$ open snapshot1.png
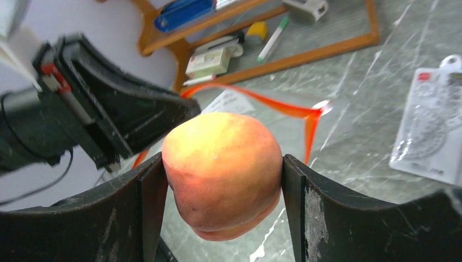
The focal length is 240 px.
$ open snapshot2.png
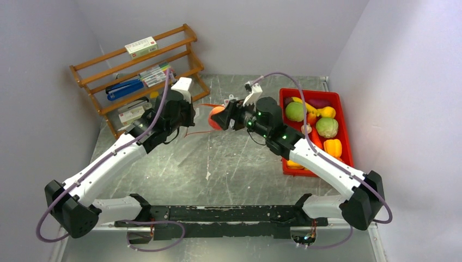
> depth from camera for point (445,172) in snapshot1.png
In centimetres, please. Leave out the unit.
31.4
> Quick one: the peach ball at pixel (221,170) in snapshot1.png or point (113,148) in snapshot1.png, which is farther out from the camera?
point (113,148) in snapshot1.png
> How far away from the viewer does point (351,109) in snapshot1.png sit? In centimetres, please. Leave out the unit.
41.4
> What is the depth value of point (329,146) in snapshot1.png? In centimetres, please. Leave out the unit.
40.8
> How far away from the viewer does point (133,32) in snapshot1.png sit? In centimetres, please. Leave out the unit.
61.9
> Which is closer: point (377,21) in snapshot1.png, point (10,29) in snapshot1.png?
point (10,29) in snapshot1.png
